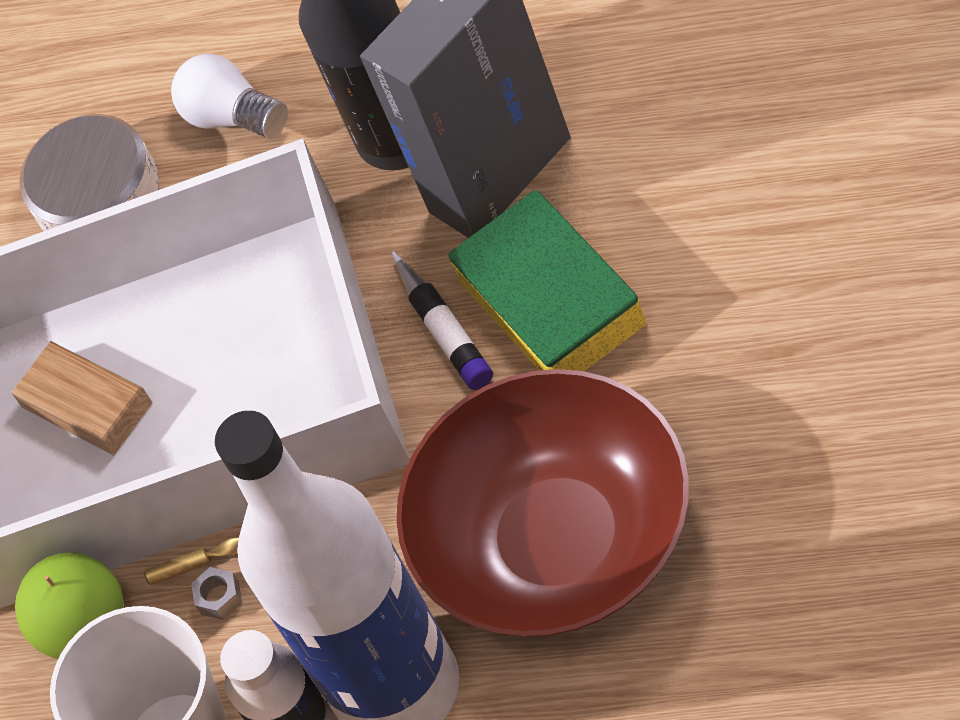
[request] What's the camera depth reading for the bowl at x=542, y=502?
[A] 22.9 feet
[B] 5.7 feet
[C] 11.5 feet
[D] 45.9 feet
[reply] [B]
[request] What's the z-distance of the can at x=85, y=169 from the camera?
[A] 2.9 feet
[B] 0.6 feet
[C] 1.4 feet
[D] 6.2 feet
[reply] [D]
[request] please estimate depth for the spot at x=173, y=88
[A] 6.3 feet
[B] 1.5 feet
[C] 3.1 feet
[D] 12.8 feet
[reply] [A]
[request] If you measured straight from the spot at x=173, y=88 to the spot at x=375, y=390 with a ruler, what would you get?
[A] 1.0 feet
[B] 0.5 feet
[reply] [A]
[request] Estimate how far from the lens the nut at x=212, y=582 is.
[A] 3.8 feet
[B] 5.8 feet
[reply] [B]
